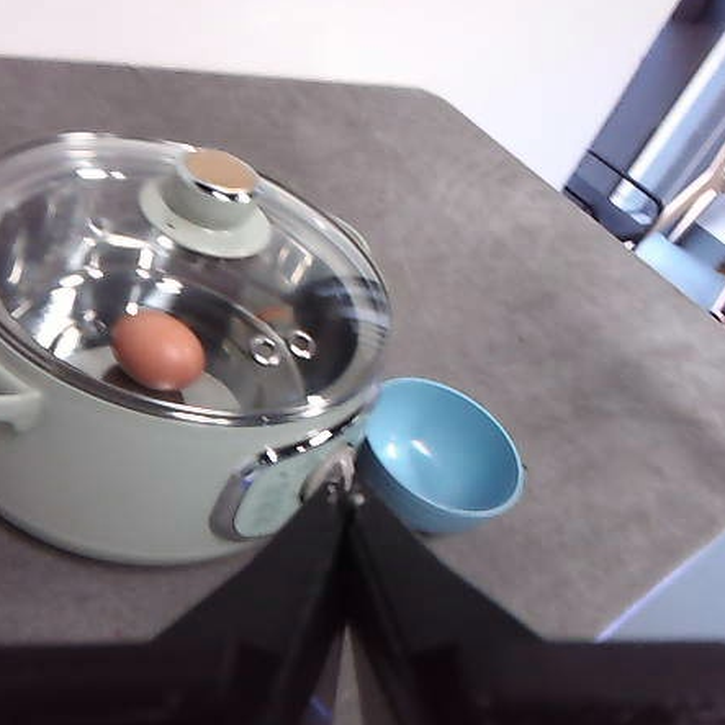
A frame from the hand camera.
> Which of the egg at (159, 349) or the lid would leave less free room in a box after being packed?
the lid
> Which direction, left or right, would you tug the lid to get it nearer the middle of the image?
right
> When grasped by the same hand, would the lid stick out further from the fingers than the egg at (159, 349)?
yes
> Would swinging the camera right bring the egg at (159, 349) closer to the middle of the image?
no
